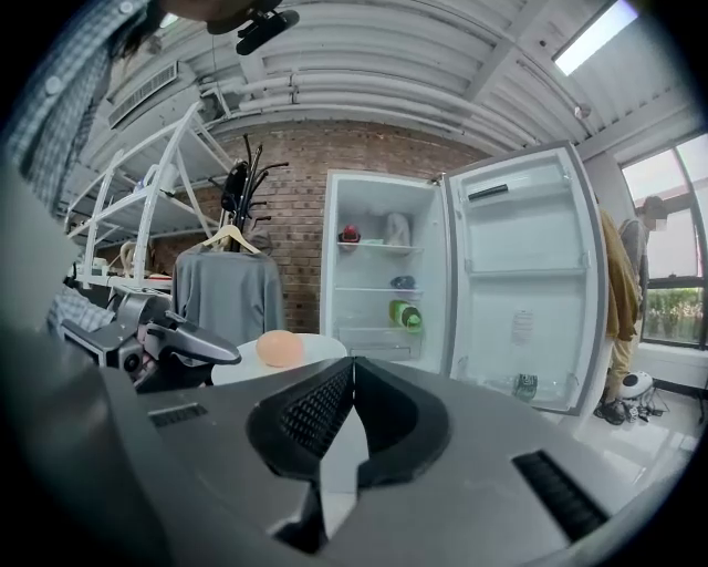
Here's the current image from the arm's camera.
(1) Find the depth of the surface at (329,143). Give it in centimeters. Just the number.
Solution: 115.7
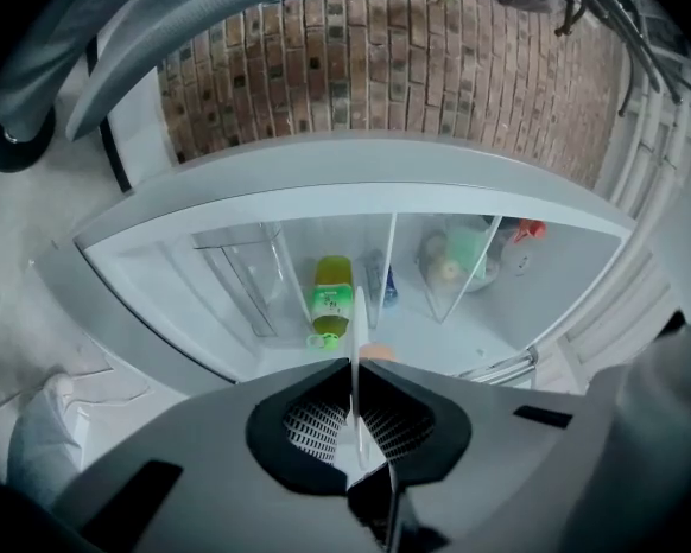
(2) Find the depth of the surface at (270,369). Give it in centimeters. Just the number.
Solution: 42.0
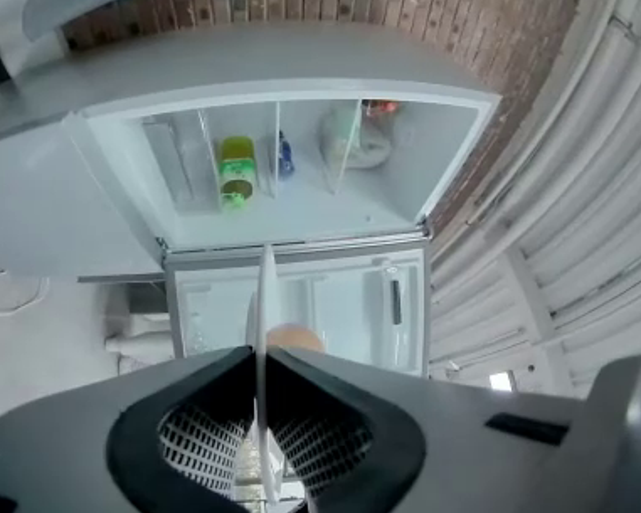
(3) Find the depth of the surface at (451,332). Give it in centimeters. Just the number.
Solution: 261.8
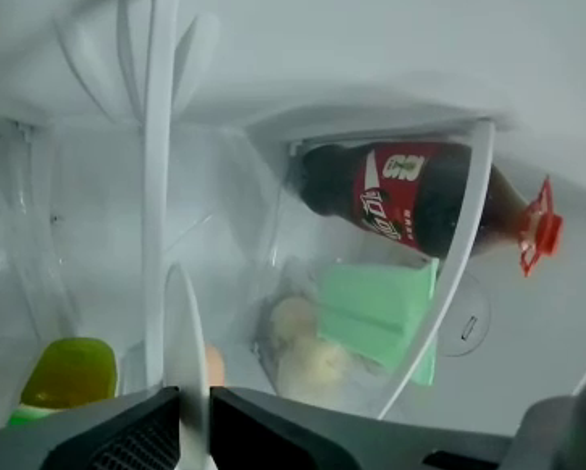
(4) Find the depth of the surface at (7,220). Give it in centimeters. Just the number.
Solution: 18.1
